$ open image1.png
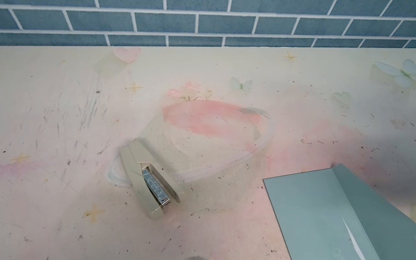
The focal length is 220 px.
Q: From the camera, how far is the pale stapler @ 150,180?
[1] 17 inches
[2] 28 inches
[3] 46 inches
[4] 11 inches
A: 4
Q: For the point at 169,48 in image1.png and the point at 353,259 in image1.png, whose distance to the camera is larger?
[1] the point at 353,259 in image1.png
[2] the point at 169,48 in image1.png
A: 2
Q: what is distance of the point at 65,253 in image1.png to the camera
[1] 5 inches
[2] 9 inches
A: 2
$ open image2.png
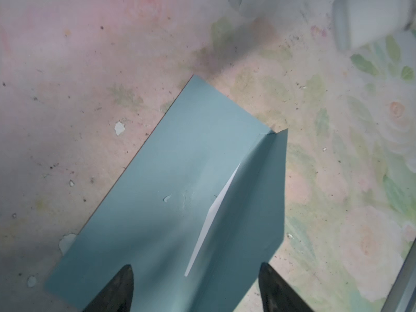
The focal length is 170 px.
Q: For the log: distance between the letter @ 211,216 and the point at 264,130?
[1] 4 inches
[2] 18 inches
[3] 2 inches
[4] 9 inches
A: 1
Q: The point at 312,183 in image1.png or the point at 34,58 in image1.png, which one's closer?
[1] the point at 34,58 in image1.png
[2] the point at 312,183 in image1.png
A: 2
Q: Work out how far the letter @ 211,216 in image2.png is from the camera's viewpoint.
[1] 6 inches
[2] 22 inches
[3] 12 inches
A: 1
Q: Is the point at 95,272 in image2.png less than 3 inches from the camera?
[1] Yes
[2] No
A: 2
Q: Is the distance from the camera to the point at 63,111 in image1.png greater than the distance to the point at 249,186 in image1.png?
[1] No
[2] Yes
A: 2
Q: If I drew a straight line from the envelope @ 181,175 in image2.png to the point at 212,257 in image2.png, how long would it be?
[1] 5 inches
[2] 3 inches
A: 2
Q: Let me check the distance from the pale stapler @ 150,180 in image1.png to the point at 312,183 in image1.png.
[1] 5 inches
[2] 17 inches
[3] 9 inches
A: 3
